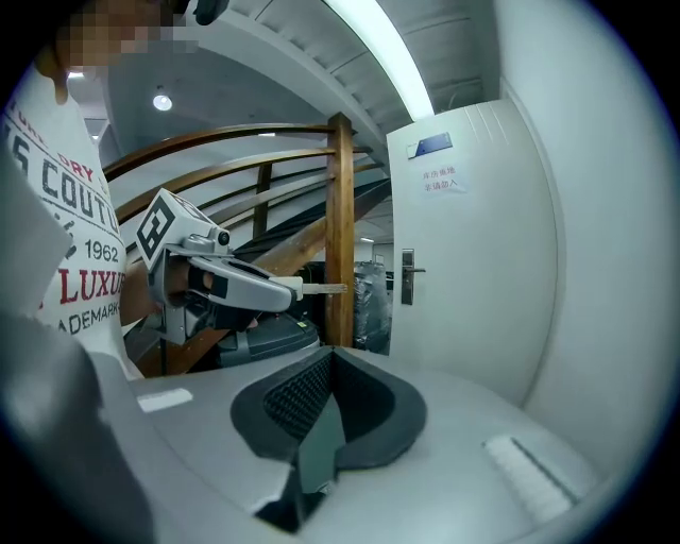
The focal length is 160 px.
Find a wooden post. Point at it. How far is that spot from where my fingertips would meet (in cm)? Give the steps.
Where the fingertips would meet: pixel (329, 345), depth ≈ 10.7 cm
Wooden post: pixel (341, 169), depth ≈ 111.1 cm
Ahead = object depth - fingertip depth = 111.1 - 10.7 = 100.4 cm
Right of the fingertips ≈ 2.1 cm
Down from the fingertips ≈ -81.9 cm
Distance = sqrt(ahead^2 + right^2 + down^2) = sqrt(100.4^2 + 2.1^2 + (-81.9)^2) = 129.6 cm
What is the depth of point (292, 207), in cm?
255.5
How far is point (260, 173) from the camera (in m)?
2.061
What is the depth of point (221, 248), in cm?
15.7
